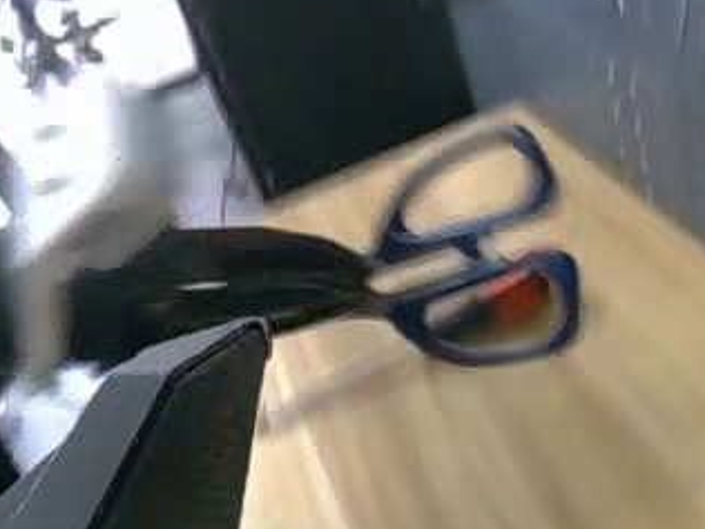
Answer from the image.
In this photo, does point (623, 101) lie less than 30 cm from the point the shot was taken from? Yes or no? No
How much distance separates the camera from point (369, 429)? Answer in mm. About 436 mm
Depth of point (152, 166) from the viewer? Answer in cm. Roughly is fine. About 29 cm
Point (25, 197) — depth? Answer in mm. About 291 mm
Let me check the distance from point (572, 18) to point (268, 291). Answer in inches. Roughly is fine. About 12 in
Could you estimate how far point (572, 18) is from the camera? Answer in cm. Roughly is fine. About 51 cm
